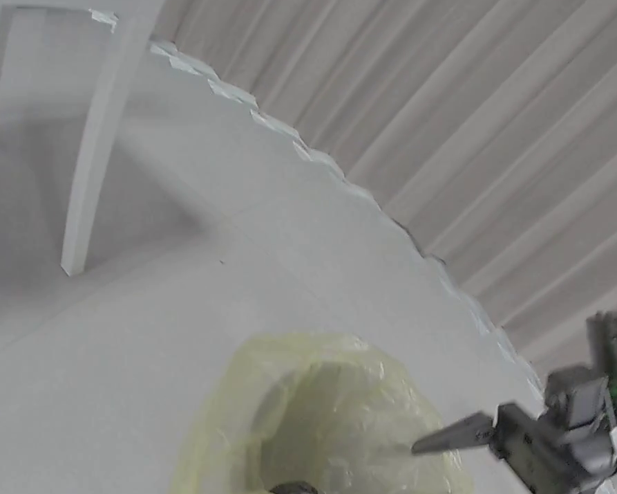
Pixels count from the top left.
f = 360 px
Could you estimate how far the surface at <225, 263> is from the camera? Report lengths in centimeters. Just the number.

67.4

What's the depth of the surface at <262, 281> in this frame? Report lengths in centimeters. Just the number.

69.8

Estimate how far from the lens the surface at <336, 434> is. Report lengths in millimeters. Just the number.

309

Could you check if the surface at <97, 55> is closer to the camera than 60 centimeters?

Nope.

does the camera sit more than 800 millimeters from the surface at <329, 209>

Yep.

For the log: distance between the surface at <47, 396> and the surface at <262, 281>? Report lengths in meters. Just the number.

0.443

